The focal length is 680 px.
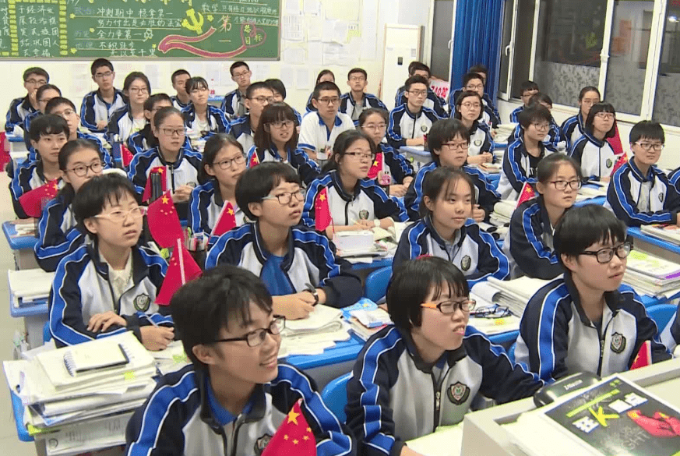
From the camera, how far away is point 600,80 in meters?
6.63

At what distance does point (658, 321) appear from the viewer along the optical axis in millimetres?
2381

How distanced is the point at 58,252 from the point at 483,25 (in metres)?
6.37

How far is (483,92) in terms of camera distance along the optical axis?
752 cm

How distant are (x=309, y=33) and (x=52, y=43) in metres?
2.95

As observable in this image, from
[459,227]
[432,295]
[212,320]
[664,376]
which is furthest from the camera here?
[459,227]

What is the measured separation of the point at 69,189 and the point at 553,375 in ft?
7.61

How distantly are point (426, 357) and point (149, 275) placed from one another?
1.08m

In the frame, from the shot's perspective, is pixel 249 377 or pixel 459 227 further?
pixel 459 227

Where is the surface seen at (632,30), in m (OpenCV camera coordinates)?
(2.71, -1.82, 6.34)

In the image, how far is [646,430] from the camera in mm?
906

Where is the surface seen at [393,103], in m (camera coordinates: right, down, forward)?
(0.70, -1.63, 8.96)

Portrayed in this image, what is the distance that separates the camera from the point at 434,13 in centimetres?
883

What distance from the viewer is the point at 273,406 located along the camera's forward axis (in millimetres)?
1495

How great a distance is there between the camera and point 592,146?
16.9ft

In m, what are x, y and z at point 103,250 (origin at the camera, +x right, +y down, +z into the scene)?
(-0.78, 0.07, 2.27)

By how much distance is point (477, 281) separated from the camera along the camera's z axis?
105 inches

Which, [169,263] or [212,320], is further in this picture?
[169,263]

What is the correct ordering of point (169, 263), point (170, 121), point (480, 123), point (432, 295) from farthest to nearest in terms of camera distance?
point (480, 123)
point (170, 121)
point (169, 263)
point (432, 295)

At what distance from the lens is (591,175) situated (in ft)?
16.7

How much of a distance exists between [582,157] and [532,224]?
2316 mm

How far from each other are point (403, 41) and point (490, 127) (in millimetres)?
2439

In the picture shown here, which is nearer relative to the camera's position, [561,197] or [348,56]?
[561,197]
